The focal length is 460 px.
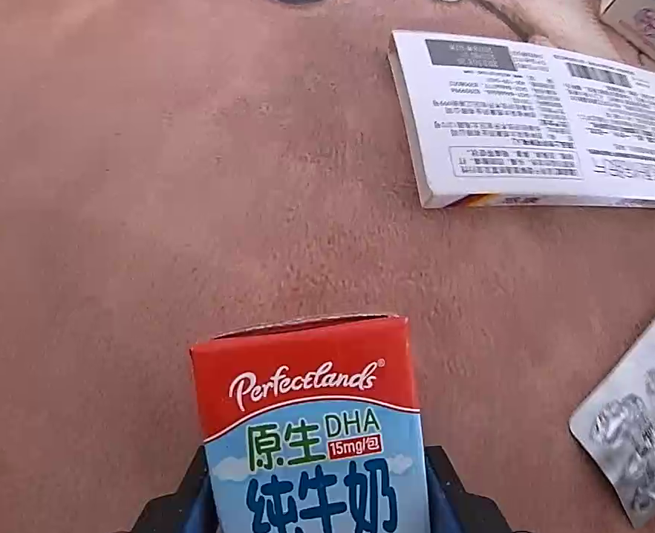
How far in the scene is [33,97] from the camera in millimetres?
159

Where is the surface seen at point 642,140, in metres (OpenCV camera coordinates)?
(0.136, -0.061, 0.160)

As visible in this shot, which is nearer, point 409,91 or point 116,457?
point 116,457

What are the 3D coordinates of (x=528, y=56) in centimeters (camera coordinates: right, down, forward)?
(8.3, -9.0, 16.4)

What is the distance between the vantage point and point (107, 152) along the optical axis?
0.503ft

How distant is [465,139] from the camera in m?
0.15

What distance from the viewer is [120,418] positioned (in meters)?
0.13

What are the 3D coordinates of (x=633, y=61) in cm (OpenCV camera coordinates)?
(15.7, -11.4, 18.2)

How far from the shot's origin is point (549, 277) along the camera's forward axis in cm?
14.9

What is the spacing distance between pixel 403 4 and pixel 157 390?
18.3 centimetres

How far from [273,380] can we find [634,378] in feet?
0.44

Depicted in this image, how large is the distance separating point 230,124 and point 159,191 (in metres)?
0.04

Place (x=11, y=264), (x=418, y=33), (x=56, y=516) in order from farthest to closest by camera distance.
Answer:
(x=418, y=33) → (x=11, y=264) → (x=56, y=516)

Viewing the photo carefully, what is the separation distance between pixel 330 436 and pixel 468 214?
0.10 meters

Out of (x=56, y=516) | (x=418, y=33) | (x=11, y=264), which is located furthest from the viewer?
(x=418, y=33)

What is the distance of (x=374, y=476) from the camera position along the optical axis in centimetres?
9.0

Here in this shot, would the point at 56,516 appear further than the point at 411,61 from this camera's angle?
No

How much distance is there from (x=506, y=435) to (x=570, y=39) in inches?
7.24

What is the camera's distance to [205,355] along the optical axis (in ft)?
0.31

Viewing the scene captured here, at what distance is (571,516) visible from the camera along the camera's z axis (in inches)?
5.09

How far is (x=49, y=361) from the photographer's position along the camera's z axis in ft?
0.44

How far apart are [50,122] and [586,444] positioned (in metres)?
0.24
